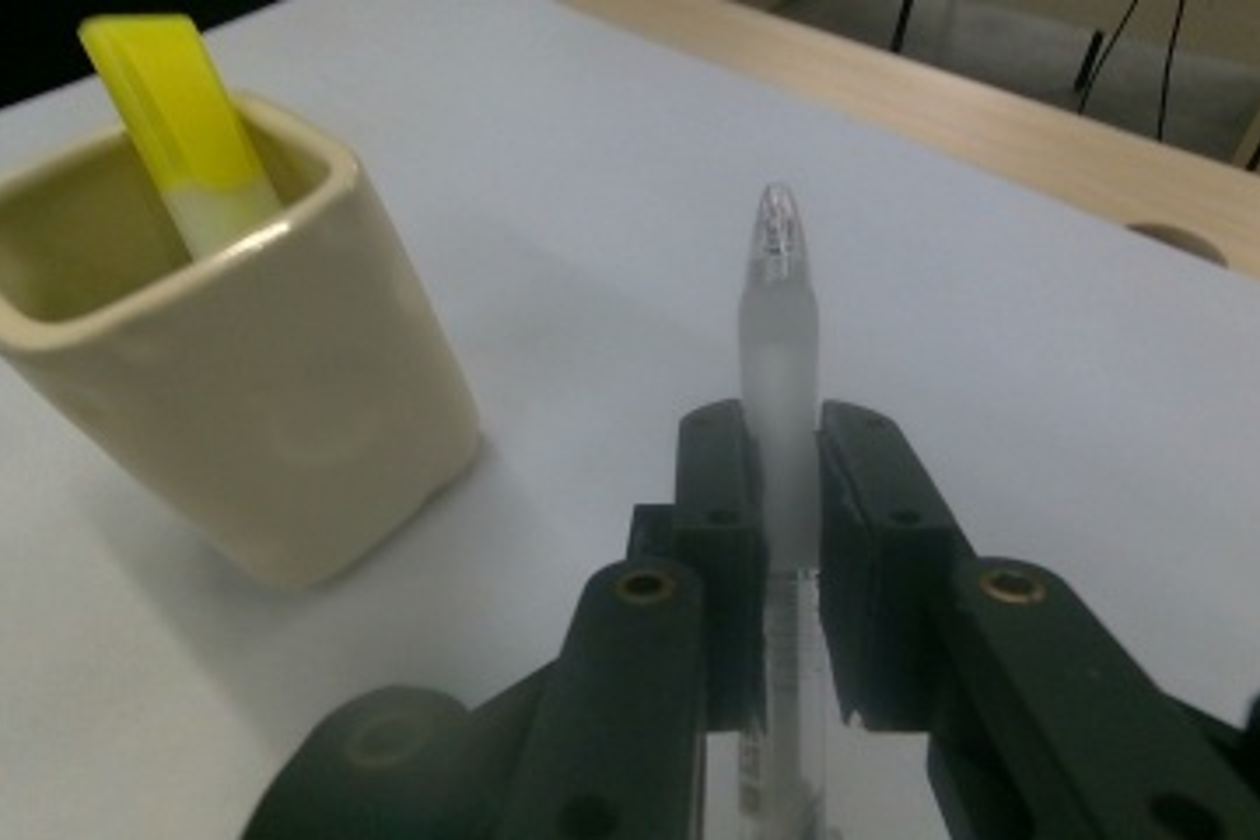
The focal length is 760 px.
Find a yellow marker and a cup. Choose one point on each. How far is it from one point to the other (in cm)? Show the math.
Yellow marker: pixel (180, 120), depth ≈ 18.1 cm
Cup: pixel (236, 383), depth ≈ 16.6 cm
Difference across the image ≈ 6.8 cm
Depth difference = 18.1 - 16.6 = 1.5 cm
Total distance = √(difference across the image² + depth difference²) = √(6.8² + 1.5²) = 7.0 cm
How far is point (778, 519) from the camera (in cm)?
9.0
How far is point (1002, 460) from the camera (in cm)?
23.8
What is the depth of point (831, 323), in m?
0.281
